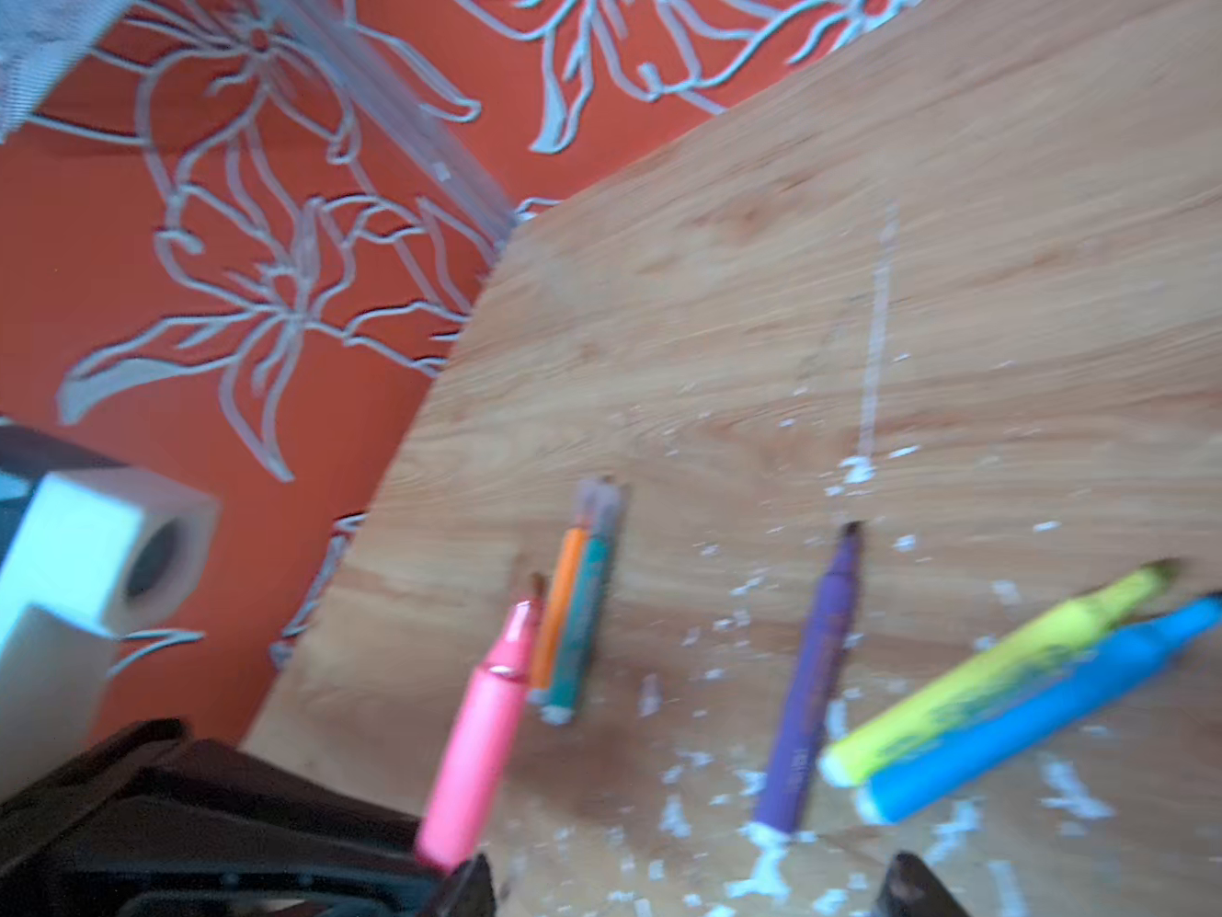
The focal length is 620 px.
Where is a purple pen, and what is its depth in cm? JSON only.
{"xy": [834, 600], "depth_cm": 24.6}
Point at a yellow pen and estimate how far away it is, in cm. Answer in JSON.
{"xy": [1067, 630], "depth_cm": 18.9}
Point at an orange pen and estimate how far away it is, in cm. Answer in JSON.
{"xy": [576, 534], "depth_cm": 37.4}
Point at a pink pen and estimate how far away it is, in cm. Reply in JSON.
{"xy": [485, 726], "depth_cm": 15.7}
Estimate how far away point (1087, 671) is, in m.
0.18
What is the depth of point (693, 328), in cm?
42.3
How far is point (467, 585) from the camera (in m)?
0.45
